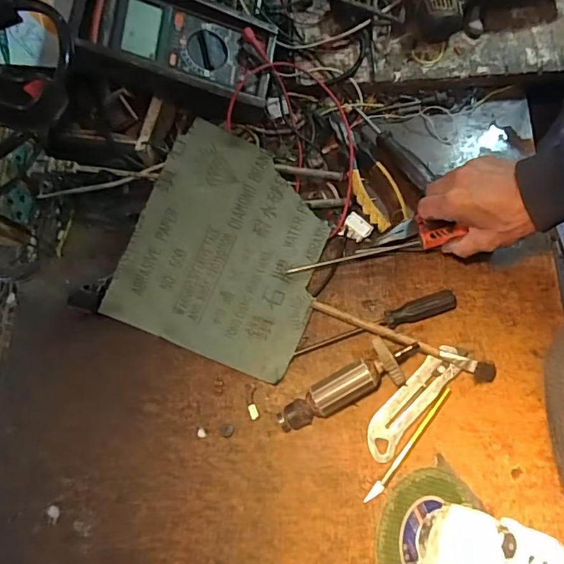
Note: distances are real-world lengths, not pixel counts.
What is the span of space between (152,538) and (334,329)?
0.255m

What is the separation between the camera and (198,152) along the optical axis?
0.514m

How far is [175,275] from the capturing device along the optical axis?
0.532m

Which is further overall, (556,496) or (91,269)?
(91,269)

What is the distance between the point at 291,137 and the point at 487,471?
0.415 metres

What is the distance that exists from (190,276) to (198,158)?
0.123 m

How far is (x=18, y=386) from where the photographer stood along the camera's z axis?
0.525 metres

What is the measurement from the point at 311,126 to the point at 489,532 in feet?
1.470

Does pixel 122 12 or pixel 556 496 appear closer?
pixel 556 496

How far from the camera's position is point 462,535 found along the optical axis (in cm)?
31.2

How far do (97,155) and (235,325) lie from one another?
255mm

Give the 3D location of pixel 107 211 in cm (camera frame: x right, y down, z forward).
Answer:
(-19.4, -8.0, 57.1)

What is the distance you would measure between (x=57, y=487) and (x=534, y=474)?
17.74 inches

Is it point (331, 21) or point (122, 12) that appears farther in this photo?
point (331, 21)

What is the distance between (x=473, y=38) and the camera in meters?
0.565

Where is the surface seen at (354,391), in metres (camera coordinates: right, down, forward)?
(0.070, 0.104, 0.472)

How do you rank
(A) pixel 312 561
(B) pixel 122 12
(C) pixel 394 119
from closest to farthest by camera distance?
(A) pixel 312 561 < (B) pixel 122 12 < (C) pixel 394 119

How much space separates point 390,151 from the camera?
0.558m

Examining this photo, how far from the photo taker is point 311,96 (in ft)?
1.904

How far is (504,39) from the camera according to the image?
563 mm

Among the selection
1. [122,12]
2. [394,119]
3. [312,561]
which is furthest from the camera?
[394,119]

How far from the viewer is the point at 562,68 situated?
54.4 centimetres

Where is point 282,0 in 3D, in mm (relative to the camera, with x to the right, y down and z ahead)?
(2, -358, 619)
